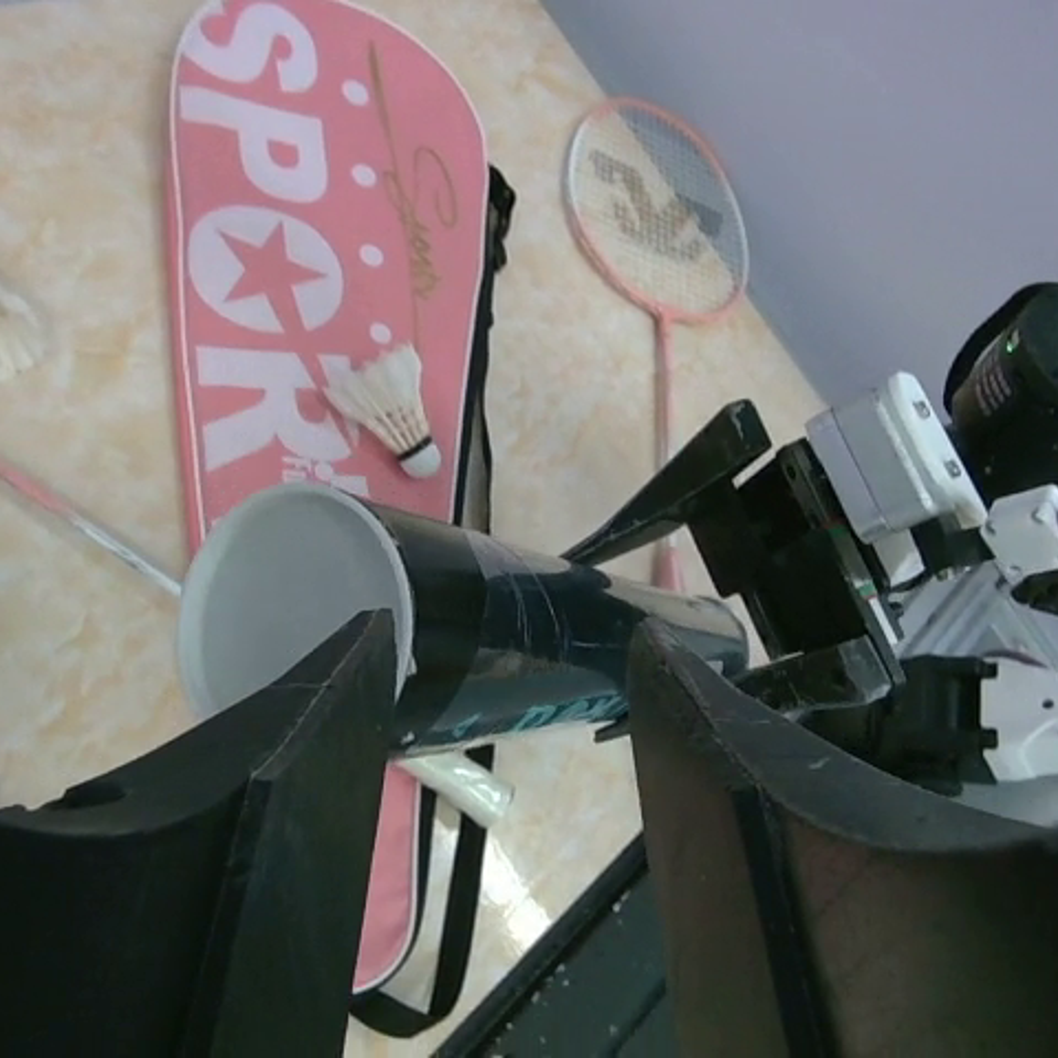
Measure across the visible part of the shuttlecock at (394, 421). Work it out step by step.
Actual span ≈ 8.3 cm
Edges: (366, 365), (422, 477)
Span in pixels = √((422 − 366)² + (477 − 365)²) = 125 px
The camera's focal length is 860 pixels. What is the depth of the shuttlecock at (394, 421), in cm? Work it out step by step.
Depth = focal length × actual span / span in pixels = 860 × 8.3 / 125 = 57.1 cm
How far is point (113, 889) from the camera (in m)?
0.048
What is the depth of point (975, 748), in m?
0.532
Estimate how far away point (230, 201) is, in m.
0.575
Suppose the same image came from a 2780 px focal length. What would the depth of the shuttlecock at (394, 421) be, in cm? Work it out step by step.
Depth = focal length × actual span / span in pixels = 2780 × 8.3 / 125 = 184.6 cm
